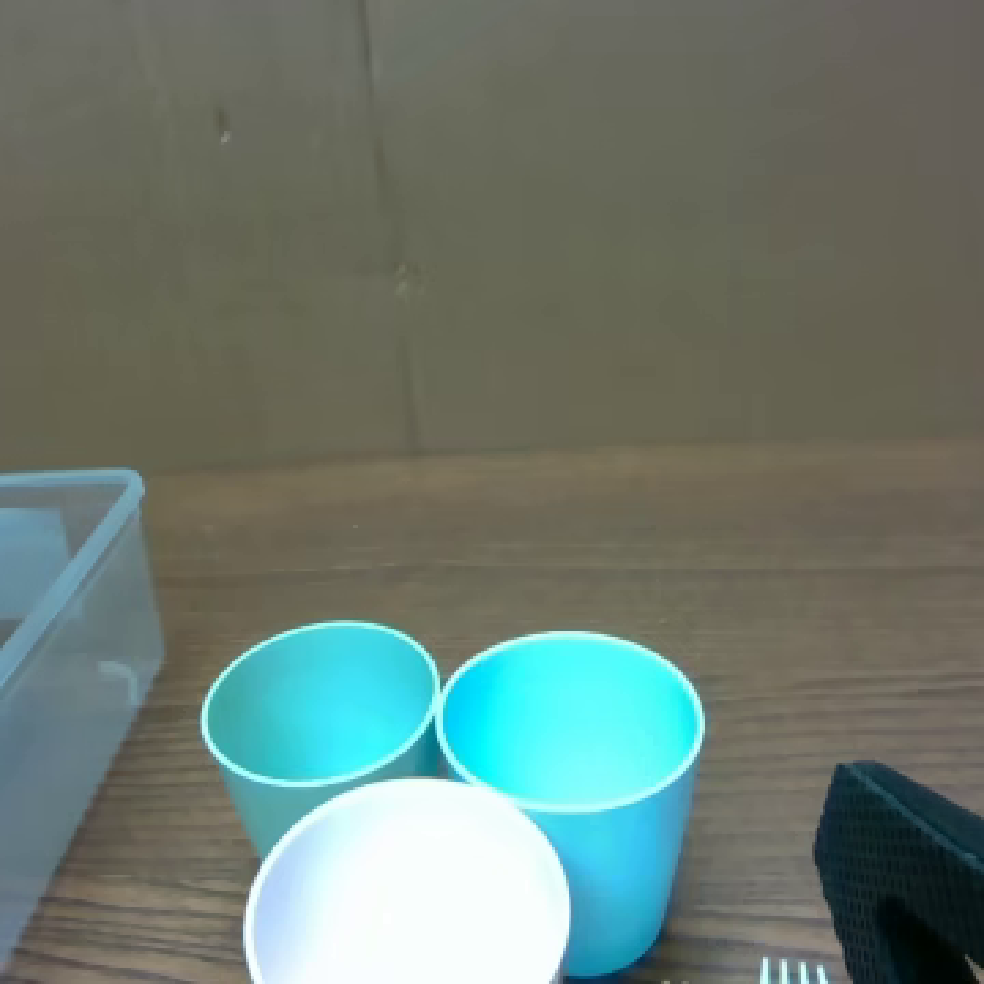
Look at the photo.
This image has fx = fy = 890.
Operator: If the teal cup at [572, 722] were moved to the other side of the white cup at [408, 889], which way would it travel in the picture, right or left?
Robot: left
Operator: Pulling a string tight with the teal cup at [572, 722] as the anchor and the white cup at [408, 889] as the far end, which way does it stretch in the image, right or left?
Robot: left
